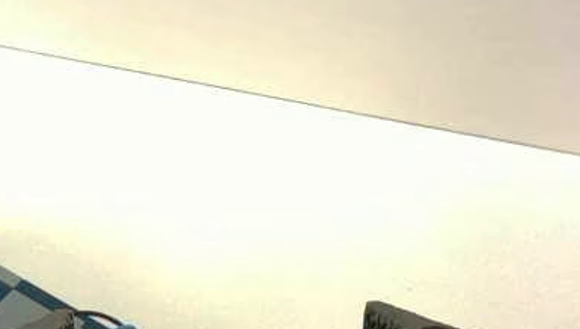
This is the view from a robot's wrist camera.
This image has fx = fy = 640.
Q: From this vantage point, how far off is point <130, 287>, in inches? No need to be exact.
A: 21 in
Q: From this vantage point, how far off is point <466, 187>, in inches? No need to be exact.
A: 25 in
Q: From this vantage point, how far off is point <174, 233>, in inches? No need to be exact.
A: 23 in
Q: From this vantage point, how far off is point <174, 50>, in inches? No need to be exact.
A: 29 in
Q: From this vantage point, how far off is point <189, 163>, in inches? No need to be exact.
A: 26 in
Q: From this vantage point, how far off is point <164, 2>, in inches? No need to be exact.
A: 27 in
